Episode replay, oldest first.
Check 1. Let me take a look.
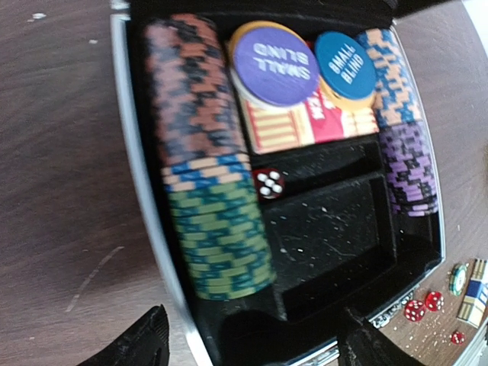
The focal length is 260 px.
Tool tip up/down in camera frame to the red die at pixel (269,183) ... Up.
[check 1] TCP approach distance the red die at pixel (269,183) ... 5.8cm.
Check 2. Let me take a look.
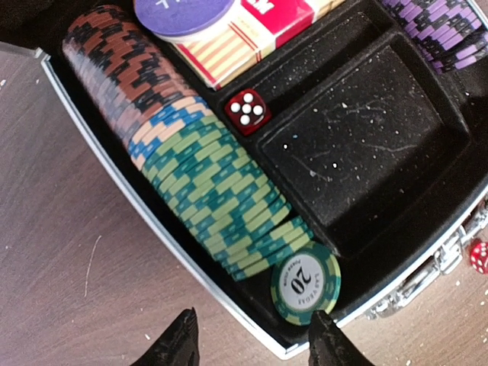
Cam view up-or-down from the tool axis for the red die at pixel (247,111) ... Up.
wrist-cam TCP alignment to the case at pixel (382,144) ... Right: 6.6cm, up: 5.9cm.
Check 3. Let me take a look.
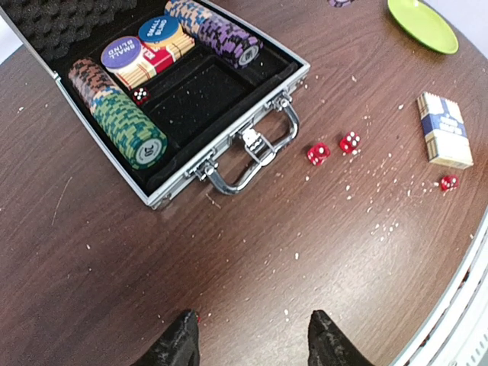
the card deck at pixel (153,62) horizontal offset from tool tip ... Left: 10.6cm.
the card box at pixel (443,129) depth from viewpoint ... 24.2cm.
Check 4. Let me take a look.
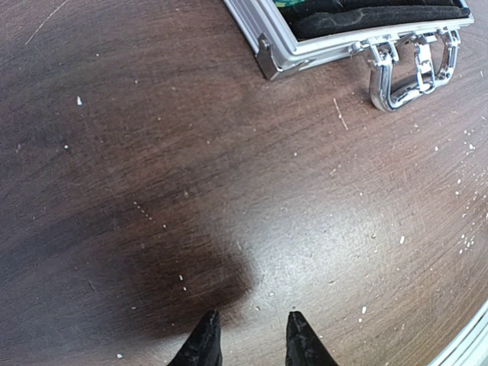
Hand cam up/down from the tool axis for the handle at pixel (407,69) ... Up.
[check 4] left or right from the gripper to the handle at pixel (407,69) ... Right.
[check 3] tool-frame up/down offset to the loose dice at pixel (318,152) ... Up: 2.3cm.
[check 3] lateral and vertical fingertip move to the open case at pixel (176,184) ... Left: 6.3cm, up: 0.7cm.
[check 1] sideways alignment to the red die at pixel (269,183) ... Right: 0.8cm.
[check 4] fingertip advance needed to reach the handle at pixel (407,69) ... 10.2cm.
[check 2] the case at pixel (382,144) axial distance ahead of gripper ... 5.6cm.
